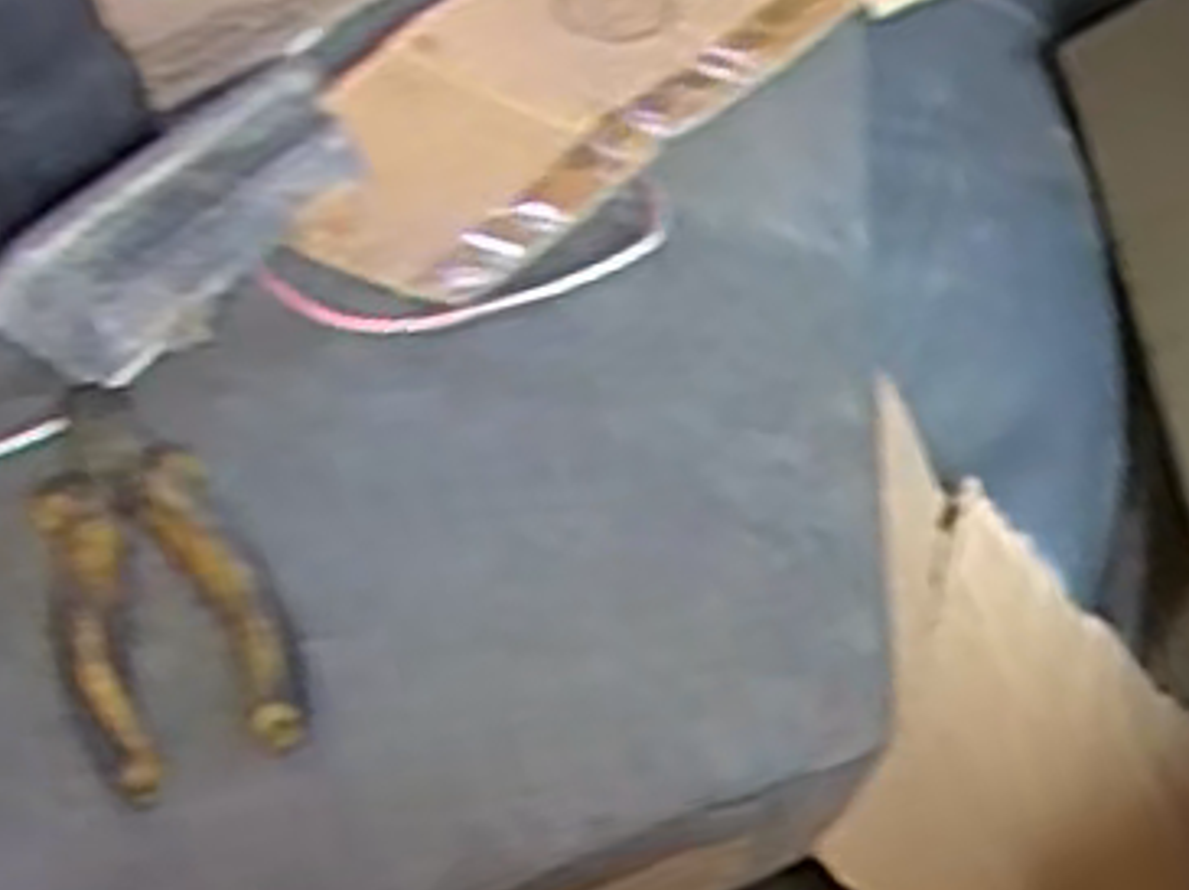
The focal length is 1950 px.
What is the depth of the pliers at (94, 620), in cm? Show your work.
Edges: (72, 392), (298, 745)
Real size across the line of sight ≈ 11.1 cm
Apparent size = √((298 − 72)² + (745 − 392)²) = 419 px
Distance = focal length × real size ÷ apparent size = 1950 × 11.1 ÷ 419 = 51.7 cm
